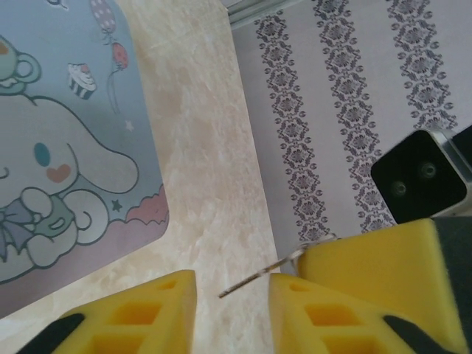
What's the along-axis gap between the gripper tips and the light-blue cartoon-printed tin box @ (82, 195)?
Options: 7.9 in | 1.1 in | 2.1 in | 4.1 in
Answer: 1.1 in
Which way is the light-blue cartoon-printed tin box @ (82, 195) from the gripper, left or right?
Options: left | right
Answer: left
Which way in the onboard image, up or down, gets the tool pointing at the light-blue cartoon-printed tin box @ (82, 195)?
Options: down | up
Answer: up
